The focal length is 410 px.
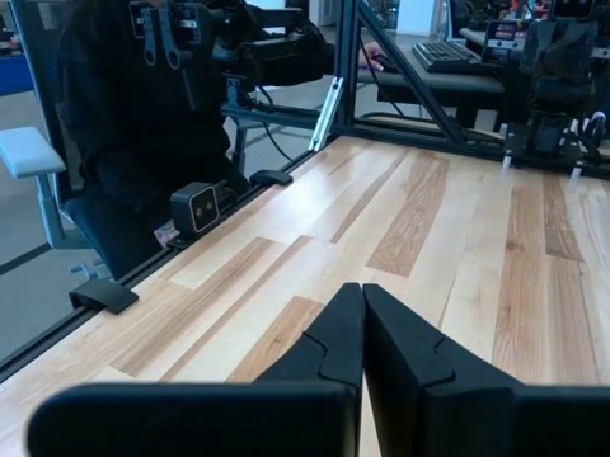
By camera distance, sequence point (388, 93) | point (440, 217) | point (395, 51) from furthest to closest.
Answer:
point (388, 93), point (395, 51), point (440, 217)

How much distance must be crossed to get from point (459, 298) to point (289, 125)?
1.893 ft

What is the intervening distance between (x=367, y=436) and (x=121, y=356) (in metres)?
0.20

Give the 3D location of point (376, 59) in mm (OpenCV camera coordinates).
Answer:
(153, -359, 871)

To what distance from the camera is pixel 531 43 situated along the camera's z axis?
50.5 centimetres

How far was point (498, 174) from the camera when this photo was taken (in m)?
0.66

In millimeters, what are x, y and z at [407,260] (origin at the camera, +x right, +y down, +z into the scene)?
(110, 35, 439)

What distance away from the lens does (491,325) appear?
1.165 feet

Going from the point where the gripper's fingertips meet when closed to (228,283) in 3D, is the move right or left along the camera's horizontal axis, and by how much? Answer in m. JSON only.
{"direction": "left", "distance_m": 0.089}

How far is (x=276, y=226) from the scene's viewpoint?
501 millimetres

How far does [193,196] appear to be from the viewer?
449mm

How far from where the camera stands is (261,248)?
458mm

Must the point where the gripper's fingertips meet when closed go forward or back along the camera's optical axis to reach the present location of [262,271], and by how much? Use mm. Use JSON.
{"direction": "forward", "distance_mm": 312}

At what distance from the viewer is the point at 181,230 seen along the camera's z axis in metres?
0.46

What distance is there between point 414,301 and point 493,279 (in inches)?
3.75

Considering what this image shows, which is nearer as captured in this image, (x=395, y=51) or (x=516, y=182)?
(x=516, y=182)

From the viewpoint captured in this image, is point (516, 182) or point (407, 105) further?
point (407, 105)

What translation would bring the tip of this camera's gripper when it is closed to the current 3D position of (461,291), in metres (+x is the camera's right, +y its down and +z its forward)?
(0.138, 0.042, 0.287)

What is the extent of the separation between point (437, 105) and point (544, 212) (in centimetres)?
27.7

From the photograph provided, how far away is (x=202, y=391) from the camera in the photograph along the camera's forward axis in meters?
0.04

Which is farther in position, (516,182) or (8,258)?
(8,258)

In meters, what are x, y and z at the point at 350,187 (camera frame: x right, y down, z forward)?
(0.066, -0.060, 0.600)

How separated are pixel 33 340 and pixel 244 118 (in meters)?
0.65

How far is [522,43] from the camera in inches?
21.67

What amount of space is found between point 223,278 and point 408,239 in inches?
8.49

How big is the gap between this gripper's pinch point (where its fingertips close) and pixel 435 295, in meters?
0.31

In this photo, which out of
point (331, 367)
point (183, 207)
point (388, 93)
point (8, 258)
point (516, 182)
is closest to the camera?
point (331, 367)
